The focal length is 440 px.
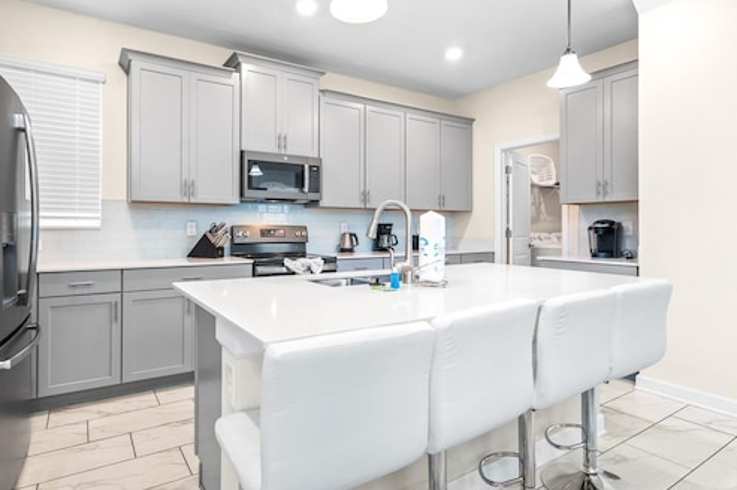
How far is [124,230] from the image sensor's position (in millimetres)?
3450

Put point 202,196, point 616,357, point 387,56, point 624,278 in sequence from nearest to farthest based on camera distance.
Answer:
point 616,357 → point 624,278 → point 202,196 → point 387,56

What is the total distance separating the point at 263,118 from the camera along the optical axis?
377cm

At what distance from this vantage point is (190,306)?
323 cm

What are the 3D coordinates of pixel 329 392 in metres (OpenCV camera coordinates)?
(-0.09, 0.31, 0.96)

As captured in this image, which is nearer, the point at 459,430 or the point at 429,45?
the point at 459,430

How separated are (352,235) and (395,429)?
375 cm

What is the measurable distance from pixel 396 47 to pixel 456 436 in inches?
141

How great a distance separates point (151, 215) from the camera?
3566mm

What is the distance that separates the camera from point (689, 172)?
3.06m

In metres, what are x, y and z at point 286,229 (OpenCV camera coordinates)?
(-0.80, -0.16, 4.19)

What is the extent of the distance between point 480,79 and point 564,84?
8.92 ft

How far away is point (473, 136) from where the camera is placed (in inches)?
215

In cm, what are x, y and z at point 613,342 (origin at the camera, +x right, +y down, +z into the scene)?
(92, 36, 174)

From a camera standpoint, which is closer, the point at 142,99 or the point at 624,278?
the point at 624,278

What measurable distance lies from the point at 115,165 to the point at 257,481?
10.5 ft

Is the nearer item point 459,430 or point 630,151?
point 459,430

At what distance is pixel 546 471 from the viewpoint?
2.21 meters

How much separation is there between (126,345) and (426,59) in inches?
142

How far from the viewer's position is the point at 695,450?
248 cm

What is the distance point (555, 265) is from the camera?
404 cm

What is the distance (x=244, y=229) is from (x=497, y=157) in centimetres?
301

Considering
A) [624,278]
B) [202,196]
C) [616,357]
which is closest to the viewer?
[616,357]
